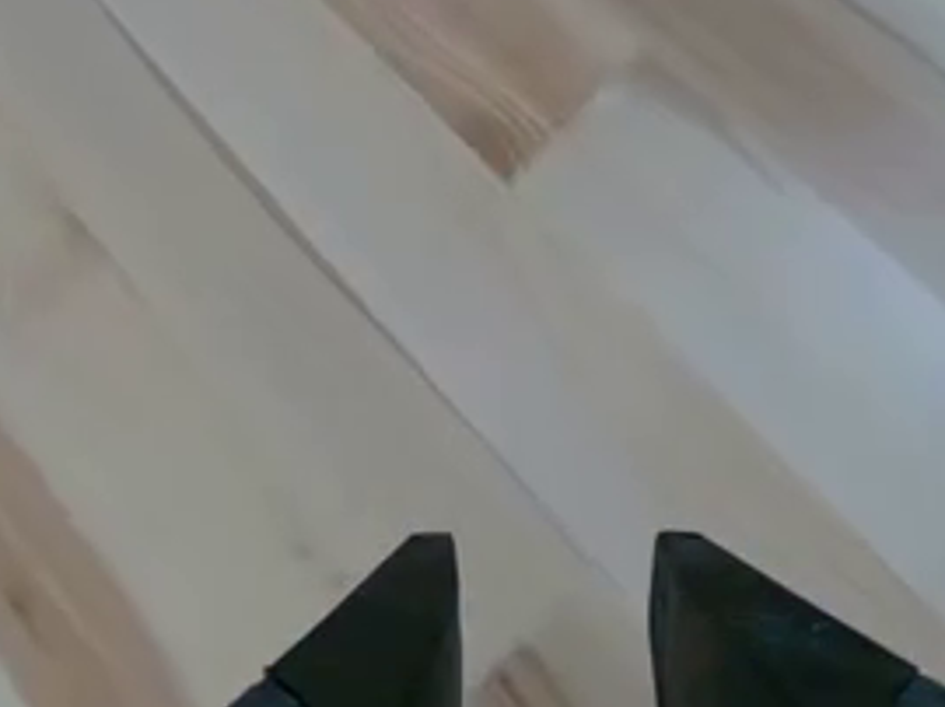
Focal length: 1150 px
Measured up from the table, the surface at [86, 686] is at 0.000 metres.
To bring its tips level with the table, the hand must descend 0.131 metres.
